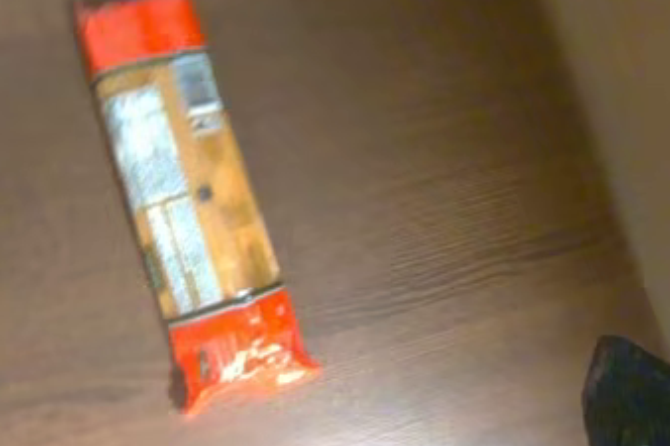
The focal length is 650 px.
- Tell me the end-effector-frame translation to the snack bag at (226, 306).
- Move the gripper 0.9 in left, 8.4 in down and 10.7 in forward.
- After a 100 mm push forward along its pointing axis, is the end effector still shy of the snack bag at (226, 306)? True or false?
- true
